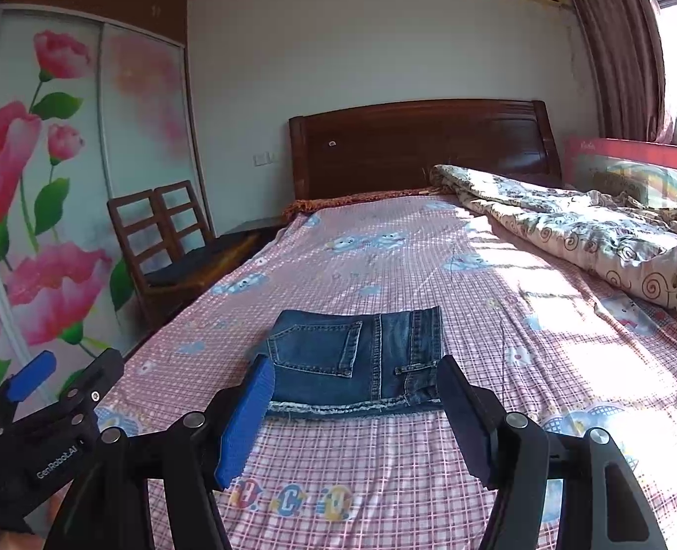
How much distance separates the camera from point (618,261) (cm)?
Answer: That's 44.8 cm.
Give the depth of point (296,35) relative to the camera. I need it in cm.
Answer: 166.9 cm from the camera.
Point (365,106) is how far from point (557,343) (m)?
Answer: Straight line: 1.857 m.
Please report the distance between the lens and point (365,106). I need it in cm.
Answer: Roughly 178.1 cm from the viewpoint.
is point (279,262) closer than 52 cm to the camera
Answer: no
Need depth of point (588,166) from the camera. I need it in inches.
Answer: 49.5 in from the camera.
